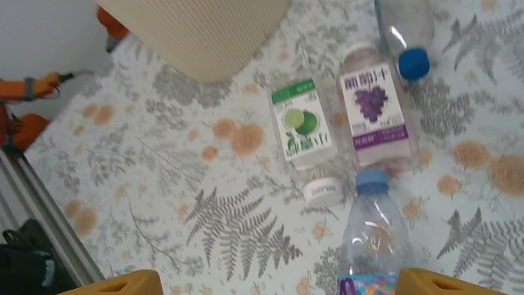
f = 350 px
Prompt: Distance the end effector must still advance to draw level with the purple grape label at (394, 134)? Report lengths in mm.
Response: 242

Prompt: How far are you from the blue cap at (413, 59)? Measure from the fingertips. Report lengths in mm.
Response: 334

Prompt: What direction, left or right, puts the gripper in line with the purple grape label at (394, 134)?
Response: right

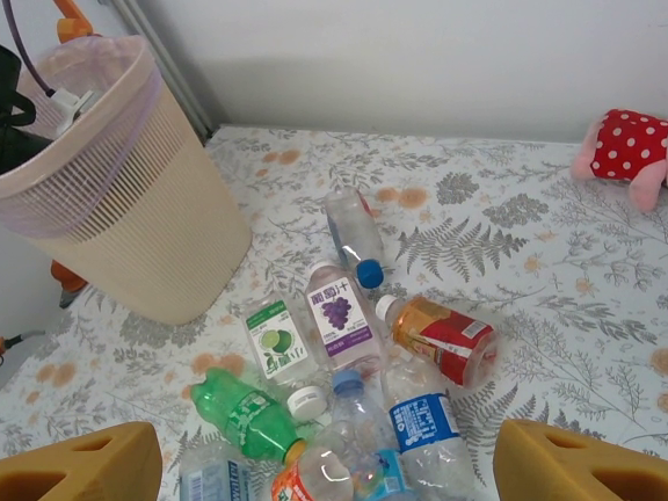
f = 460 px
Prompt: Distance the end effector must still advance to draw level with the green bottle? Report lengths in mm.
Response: 272

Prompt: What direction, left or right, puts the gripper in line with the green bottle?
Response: left

